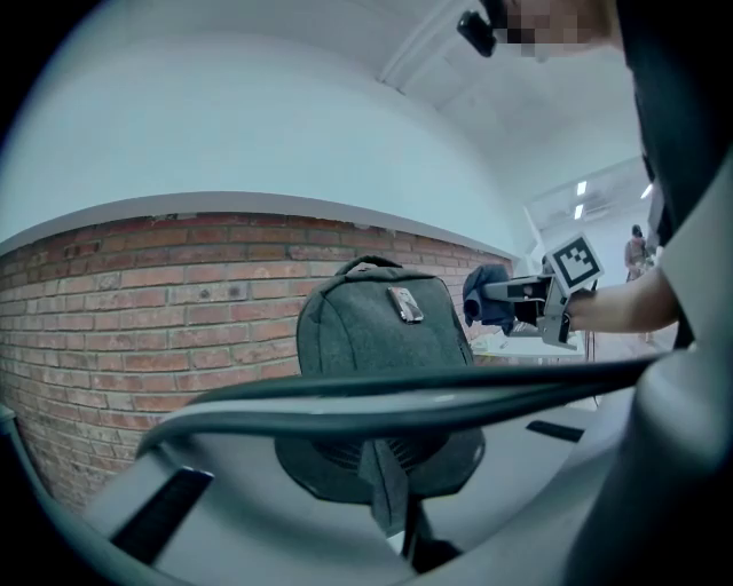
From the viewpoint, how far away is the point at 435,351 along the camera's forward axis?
225mm

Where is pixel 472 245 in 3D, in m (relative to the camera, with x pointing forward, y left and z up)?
(0.988, -0.666, 0.295)

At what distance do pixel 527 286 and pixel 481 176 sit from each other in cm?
159.4

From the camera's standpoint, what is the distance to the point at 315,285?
1.737ft

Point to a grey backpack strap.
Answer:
(384, 486)

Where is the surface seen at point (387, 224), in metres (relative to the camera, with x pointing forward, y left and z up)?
(0.641, -0.075, 0.259)

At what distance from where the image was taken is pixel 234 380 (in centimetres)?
36.1

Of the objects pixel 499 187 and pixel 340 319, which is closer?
pixel 340 319

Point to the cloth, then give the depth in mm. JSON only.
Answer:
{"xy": [491, 313], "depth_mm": 261}

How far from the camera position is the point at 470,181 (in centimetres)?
99.5

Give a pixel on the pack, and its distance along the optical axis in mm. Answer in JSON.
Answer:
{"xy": [384, 326], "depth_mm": 216}

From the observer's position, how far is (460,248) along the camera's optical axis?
1.027 metres

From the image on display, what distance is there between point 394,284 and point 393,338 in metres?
0.110

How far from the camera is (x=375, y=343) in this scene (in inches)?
7.75

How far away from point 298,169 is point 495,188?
76.40 inches

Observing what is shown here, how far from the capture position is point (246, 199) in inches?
14.00

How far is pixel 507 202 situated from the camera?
5.376 ft

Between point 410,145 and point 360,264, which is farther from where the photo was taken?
point 410,145

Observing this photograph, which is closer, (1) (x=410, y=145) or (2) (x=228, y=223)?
(2) (x=228, y=223)

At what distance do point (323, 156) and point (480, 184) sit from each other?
1316 mm
